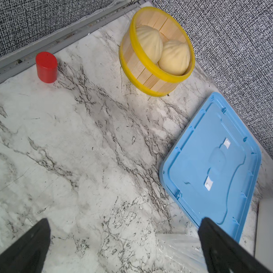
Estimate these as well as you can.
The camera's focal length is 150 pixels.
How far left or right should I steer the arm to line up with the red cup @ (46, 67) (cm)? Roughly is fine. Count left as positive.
11

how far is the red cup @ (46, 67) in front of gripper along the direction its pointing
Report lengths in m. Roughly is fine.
0.19

